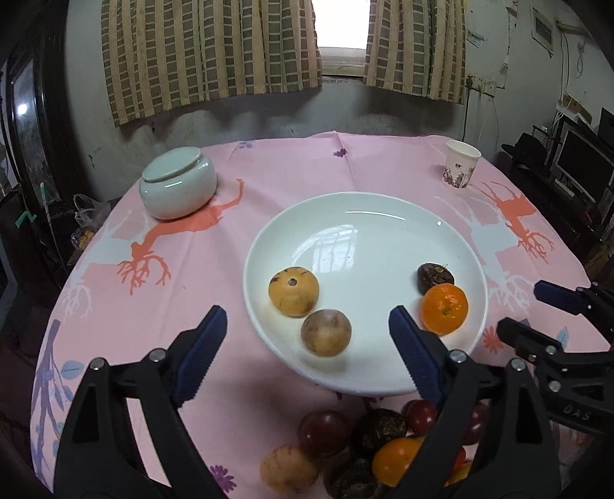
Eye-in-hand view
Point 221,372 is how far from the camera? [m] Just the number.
0.179
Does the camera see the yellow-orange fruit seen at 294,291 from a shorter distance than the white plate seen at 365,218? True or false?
true
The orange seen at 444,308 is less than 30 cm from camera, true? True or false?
true
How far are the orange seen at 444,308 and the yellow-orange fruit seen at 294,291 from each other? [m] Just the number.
0.132
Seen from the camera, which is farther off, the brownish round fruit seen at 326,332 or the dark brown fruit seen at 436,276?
dark brown fruit
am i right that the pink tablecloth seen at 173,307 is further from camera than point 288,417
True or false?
true
